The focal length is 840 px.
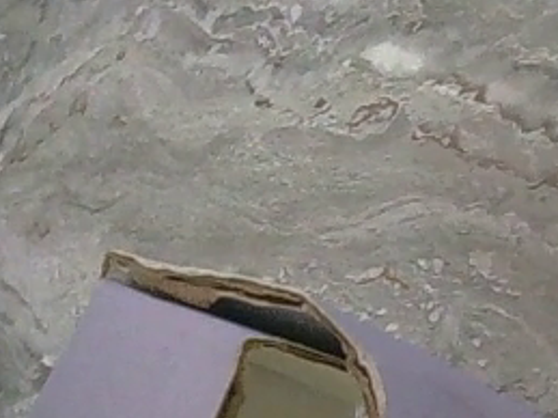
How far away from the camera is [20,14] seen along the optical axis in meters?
0.57

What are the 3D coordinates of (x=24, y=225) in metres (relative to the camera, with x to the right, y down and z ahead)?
(-0.121, 0.010, 0.441)

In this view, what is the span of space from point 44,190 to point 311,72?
6.51 inches

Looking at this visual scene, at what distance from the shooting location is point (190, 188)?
365 millimetres

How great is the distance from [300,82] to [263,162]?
1.46 inches

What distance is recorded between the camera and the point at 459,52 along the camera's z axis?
0.981ft

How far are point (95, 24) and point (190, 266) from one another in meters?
0.20

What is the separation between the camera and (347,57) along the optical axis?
339 millimetres

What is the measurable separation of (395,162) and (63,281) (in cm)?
17.4

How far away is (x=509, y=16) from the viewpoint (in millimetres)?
291

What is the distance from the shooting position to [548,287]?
228 mm

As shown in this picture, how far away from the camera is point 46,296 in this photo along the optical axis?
0.40m

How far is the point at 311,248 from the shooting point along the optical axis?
299 millimetres

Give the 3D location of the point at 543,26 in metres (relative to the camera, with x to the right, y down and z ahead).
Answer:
(0.088, -0.061, 0.278)

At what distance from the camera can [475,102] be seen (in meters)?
0.28

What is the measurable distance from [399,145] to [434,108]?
17 millimetres

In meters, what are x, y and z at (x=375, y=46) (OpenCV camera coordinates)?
(0.038, -0.062, 0.330)

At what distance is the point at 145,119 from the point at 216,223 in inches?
3.67
